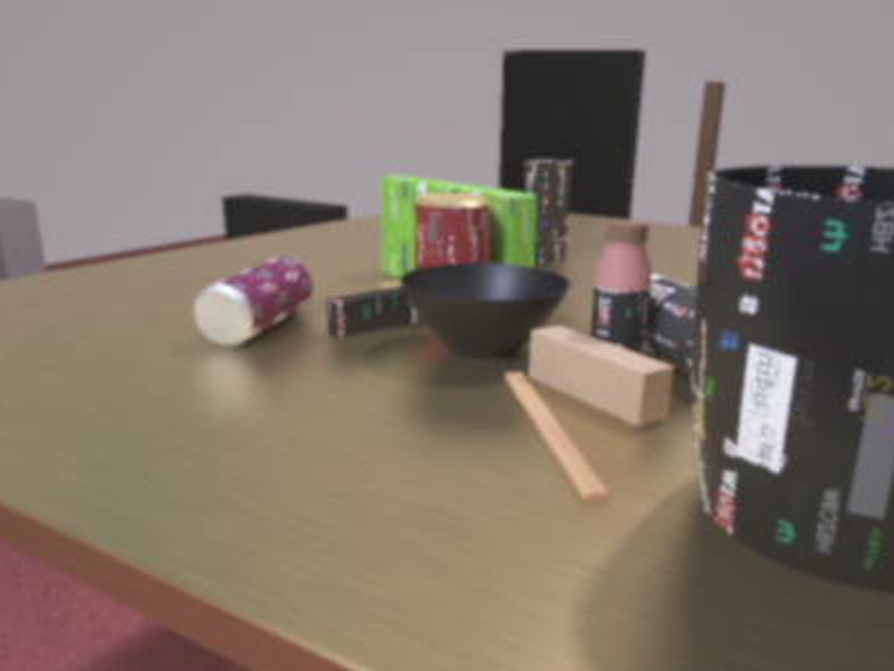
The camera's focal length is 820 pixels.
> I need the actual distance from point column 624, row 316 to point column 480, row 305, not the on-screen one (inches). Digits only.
4.3
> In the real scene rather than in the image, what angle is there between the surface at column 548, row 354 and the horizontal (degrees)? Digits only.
90
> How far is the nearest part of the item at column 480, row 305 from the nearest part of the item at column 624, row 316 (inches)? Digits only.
1.0
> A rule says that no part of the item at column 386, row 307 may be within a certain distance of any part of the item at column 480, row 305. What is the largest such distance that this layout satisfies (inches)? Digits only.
1.4
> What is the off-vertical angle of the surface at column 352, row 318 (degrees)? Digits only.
0
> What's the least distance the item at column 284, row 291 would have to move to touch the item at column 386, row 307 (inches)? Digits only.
1.6
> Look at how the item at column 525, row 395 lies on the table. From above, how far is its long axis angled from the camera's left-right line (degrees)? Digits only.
82
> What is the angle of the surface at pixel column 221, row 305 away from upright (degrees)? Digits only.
1
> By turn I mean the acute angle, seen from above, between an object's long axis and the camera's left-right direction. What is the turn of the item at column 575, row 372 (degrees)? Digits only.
57
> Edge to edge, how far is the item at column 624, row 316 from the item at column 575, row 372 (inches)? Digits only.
0.8
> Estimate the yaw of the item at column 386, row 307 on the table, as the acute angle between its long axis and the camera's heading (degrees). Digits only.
50
